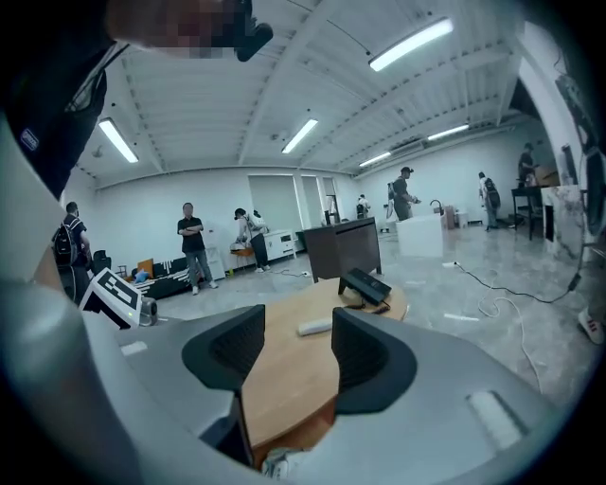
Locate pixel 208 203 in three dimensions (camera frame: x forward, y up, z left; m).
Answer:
(3.072, 0.829, 2.240)

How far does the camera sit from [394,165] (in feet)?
13.32

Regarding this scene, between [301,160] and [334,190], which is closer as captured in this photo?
[301,160]

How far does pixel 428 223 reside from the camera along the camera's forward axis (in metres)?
1.72

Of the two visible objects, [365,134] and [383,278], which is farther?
[365,134]

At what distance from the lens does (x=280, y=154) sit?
3.67m

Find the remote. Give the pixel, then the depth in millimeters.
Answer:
(314, 327), 413 millimeters

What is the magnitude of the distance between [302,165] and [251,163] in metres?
1.52

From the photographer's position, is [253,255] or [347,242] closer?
[347,242]

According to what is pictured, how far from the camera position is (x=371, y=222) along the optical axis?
5.290ft

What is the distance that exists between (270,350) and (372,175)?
583.1 cm

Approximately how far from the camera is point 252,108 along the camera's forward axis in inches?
71.57

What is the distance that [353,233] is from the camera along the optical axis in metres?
1.40

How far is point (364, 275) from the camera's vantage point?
0.60m

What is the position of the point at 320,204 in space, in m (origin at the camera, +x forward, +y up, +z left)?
(5.054, 1.201, -0.678)

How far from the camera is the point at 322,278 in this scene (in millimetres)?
1513

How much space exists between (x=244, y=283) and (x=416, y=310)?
2470mm

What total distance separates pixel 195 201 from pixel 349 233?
3.46 meters
